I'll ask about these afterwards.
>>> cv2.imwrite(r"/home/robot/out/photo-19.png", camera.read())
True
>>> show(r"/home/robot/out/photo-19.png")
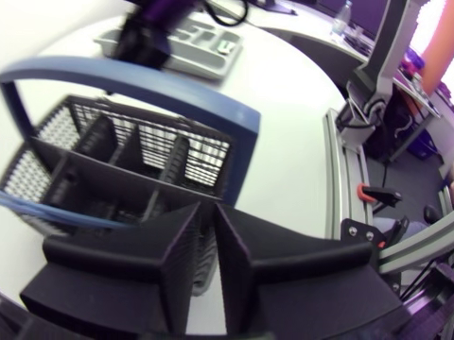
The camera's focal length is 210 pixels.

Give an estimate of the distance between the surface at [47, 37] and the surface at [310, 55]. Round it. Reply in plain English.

Somewhere around 208cm.

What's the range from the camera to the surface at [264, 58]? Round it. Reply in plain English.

Somewhere near 58cm.

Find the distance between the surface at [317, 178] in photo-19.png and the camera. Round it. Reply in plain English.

About 36cm.

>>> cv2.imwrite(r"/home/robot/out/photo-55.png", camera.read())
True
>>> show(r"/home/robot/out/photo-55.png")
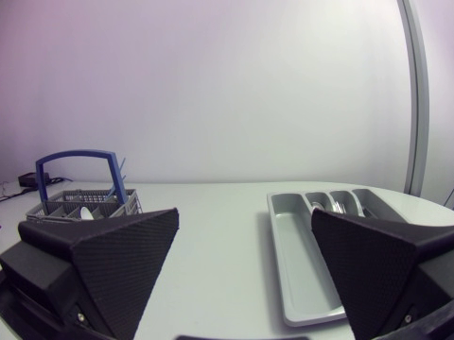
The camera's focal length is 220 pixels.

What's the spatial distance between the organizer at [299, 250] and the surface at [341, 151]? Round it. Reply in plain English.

About 54cm apart.

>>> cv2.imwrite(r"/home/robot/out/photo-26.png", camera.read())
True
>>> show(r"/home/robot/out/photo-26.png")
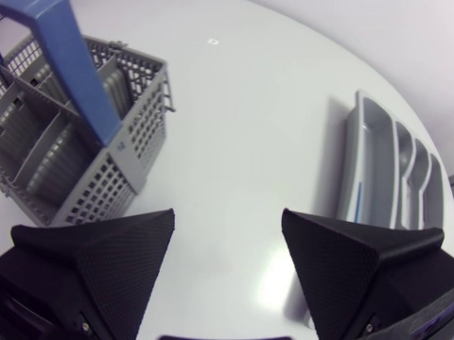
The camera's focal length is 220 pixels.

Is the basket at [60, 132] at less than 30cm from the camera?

Yep

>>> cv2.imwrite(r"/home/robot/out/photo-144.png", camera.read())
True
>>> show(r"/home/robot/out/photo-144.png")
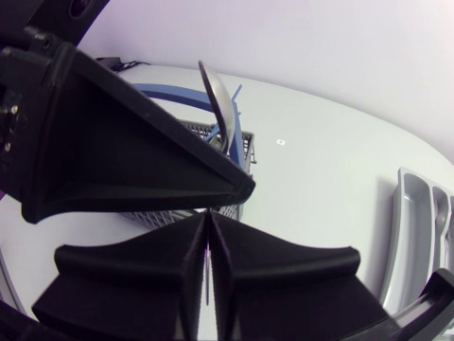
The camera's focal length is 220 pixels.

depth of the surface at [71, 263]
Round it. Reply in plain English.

About 4cm from the camera.

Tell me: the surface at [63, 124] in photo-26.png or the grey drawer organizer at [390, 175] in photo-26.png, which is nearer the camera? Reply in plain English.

the surface at [63, 124] in photo-26.png

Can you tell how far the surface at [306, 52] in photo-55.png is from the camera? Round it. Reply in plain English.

67cm.

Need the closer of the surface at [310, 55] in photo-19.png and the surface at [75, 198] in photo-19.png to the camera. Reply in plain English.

The closer one is the surface at [75, 198] in photo-19.png.

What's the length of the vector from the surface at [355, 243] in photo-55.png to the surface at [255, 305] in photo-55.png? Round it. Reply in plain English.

roughly 26cm

